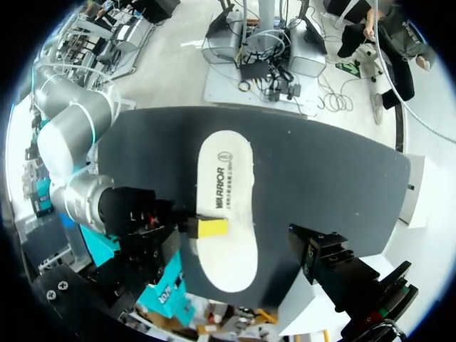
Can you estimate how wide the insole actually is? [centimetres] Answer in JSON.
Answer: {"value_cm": 7}
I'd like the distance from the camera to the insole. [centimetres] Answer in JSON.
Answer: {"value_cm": 18}
